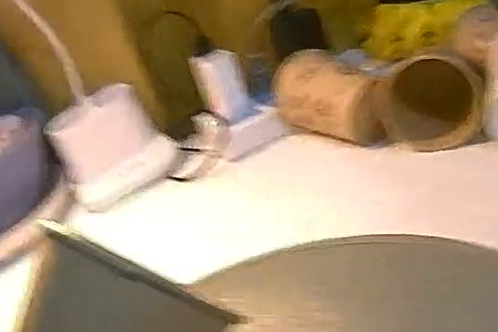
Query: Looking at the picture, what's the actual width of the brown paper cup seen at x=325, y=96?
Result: 2.3 in
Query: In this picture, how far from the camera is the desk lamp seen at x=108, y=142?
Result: 20.1 in
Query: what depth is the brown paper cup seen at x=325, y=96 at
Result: 17.1 in
